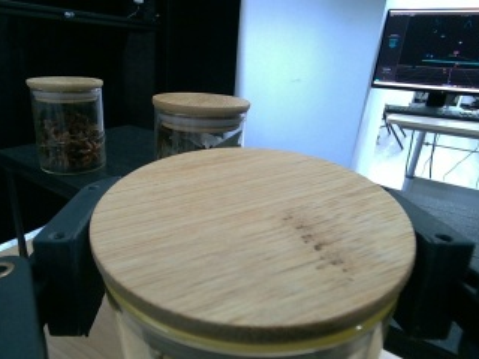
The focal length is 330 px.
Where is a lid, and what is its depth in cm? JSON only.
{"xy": [253, 232], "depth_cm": 7.3}
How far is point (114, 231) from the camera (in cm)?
7.4
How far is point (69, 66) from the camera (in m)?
1.315
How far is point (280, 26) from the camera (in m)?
1.697
